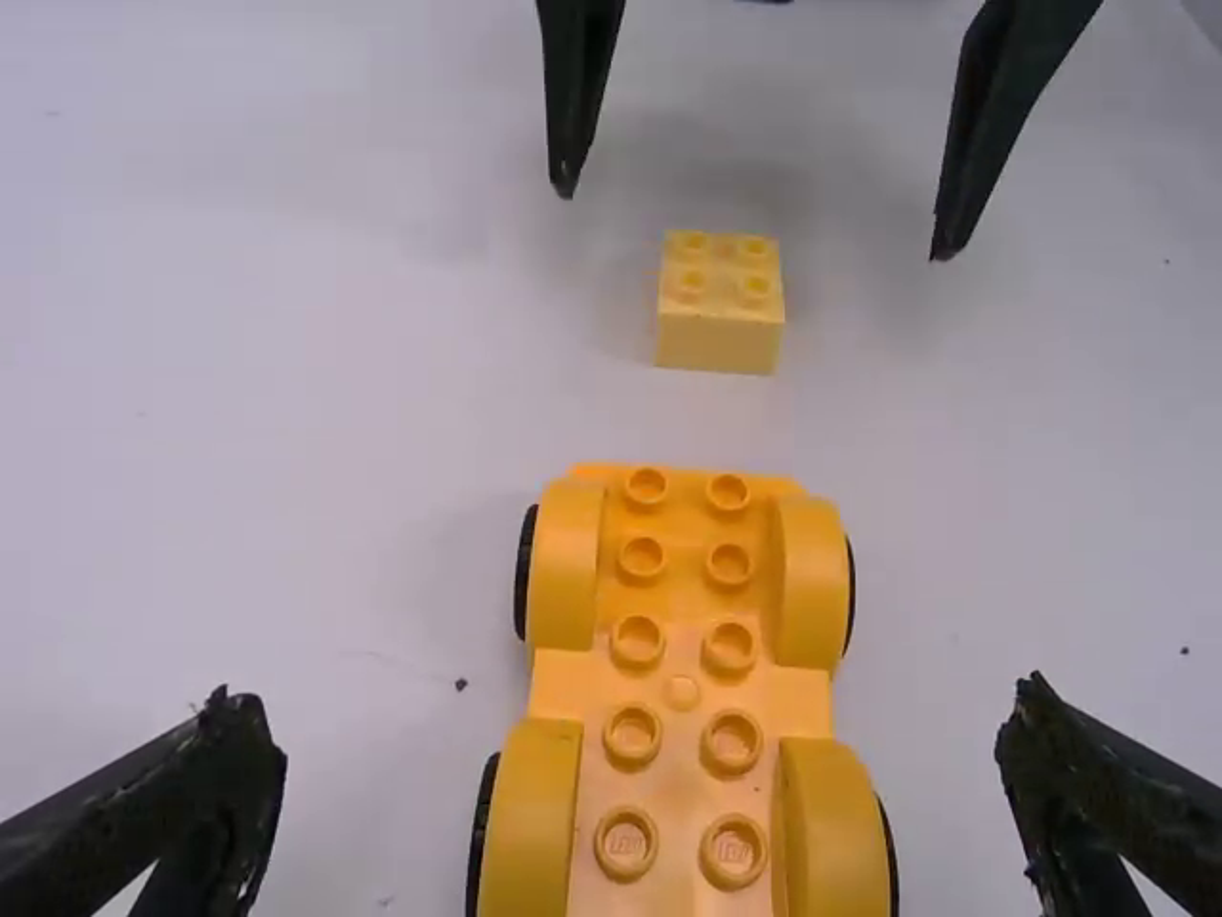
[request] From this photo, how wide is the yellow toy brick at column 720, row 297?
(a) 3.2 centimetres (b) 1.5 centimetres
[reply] (a) 3.2 centimetres
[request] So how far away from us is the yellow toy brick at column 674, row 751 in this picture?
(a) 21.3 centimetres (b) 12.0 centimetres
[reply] (b) 12.0 centimetres
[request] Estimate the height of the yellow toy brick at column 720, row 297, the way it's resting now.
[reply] 2.0 centimetres.
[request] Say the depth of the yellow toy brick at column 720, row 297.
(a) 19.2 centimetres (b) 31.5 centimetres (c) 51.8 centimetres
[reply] (a) 19.2 centimetres
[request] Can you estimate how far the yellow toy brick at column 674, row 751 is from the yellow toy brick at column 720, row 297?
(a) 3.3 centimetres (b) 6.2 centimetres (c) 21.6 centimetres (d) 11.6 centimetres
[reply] (d) 11.6 centimetres
